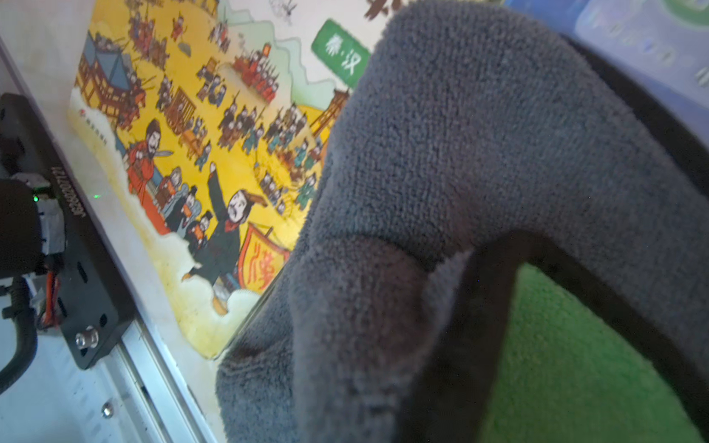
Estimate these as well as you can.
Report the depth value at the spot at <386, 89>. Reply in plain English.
Estimated at 70 mm.

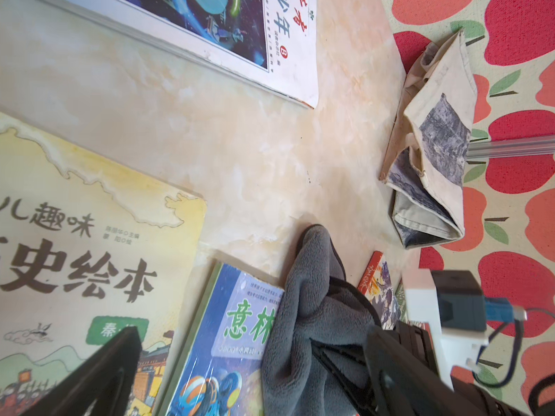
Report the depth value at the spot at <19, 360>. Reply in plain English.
Estimated at 96 mm.

